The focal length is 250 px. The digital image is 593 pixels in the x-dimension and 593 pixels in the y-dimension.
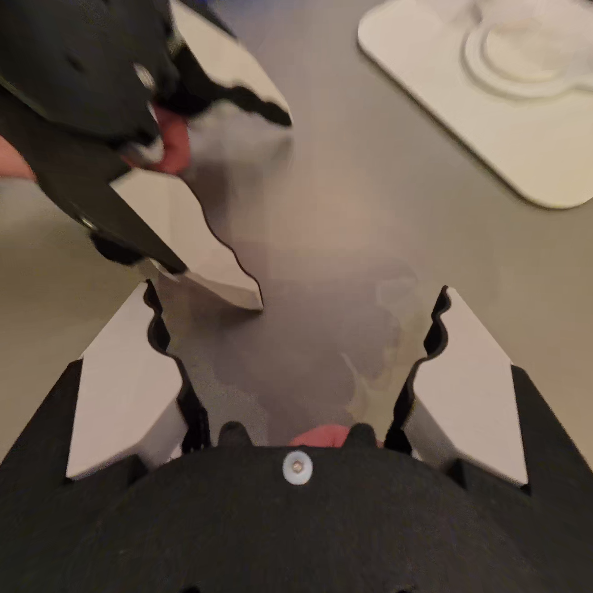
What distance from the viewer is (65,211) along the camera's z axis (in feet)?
0.295

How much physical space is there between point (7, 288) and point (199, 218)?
17.1cm

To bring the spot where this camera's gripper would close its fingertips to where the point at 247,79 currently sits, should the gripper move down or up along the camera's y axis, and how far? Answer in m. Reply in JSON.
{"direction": "up", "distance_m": 0.109}

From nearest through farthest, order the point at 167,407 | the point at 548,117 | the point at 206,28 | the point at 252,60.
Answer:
the point at 167,407 < the point at 206,28 < the point at 252,60 < the point at 548,117

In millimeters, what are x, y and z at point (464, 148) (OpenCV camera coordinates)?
(124, -109, 182)

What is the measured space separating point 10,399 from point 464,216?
0.317m

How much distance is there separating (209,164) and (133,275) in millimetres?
101

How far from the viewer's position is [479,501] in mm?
49

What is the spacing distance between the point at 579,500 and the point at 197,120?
0.276m

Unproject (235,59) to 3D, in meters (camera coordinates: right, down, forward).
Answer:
(-0.033, -0.129, 0.135)

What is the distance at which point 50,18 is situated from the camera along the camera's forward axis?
77 mm

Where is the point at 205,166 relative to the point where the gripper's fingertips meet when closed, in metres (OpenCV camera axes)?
(-0.071, -0.086, 0.040)

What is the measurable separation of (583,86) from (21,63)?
0.319m

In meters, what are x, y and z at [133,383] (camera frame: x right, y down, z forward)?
(-0.046, 0.025, 0.070)

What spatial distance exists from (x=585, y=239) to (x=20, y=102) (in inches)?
11.17

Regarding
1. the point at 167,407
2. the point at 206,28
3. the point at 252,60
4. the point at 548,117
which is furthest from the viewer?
the point at 548,117

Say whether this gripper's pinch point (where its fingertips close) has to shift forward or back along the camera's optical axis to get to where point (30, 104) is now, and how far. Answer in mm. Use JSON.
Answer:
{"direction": "back", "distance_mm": 78}

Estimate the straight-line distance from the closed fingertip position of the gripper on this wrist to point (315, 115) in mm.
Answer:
138

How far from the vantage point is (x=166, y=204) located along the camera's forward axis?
10.6 cm

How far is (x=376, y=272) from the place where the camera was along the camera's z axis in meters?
0.164

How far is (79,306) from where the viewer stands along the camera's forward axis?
16.9cm

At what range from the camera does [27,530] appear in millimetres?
44

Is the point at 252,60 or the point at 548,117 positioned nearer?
the point at 252,60

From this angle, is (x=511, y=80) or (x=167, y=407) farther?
(x=511, y=80)

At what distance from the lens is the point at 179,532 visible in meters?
0.041

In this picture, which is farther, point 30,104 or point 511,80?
point 511,80

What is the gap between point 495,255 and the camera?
16.1cm
